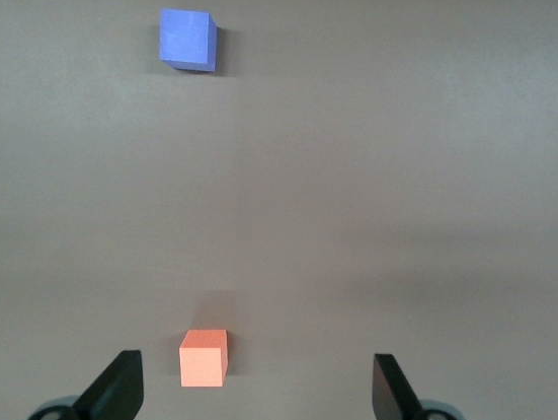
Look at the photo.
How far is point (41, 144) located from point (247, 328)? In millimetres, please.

Approximately 410 millimetres

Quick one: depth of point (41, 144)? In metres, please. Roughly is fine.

Approximately 0.57 metres

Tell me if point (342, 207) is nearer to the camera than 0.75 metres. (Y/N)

Y

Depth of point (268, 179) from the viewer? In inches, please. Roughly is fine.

Approximately 23 inches

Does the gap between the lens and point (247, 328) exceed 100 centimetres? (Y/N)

N

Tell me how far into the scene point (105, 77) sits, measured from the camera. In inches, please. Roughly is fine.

Approximately 22 inches

